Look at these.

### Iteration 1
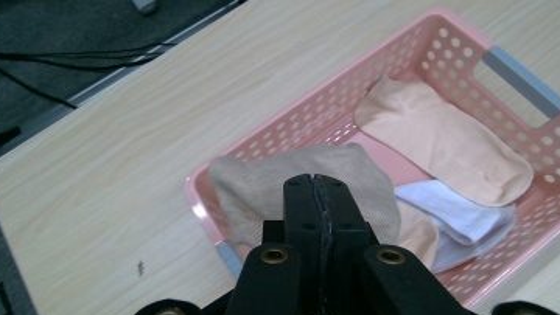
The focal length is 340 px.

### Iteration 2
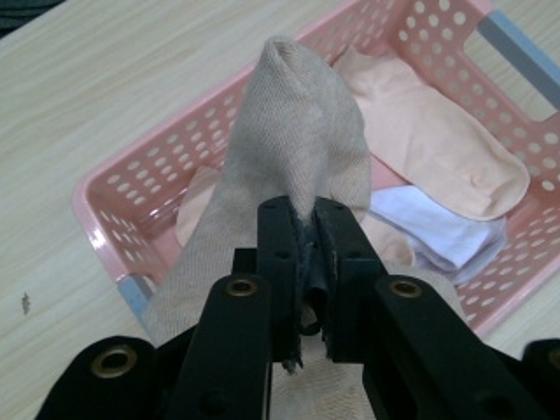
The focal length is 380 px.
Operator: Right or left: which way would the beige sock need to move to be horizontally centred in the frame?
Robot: Left.
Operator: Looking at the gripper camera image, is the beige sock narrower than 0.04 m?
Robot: Nope.
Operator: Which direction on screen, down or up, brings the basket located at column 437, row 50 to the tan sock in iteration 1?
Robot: Down.
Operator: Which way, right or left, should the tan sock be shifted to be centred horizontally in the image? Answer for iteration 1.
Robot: Left.
